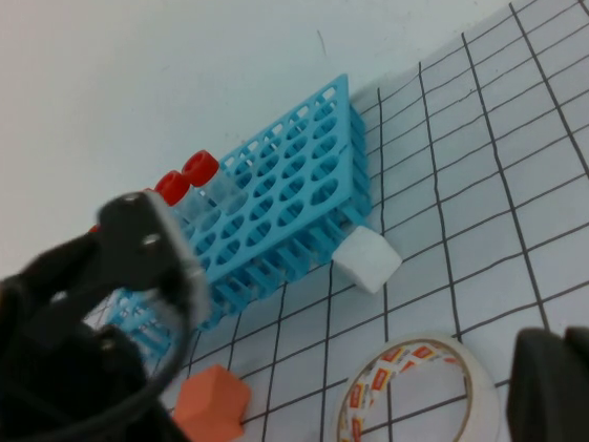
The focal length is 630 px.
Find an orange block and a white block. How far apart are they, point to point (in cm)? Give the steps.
Orange block: at (214, 399), depth: about 37.6 cm
White block: at (365, 257), depth: about 38.6 cm
Gap across the image: about 12.3 cm
Depth gap = 38.6 - 37.6 = 1.0 cm
Straight-line distance = sqrt(gap across the image^2 + depth gap^2) = sqrt(12.3^2 + 1.0^2) = 12.3 cm
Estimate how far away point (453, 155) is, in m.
0.434
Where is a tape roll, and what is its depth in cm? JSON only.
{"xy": [407, 353], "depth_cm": 32.8}
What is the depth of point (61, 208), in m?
0.706
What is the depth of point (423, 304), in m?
0.358
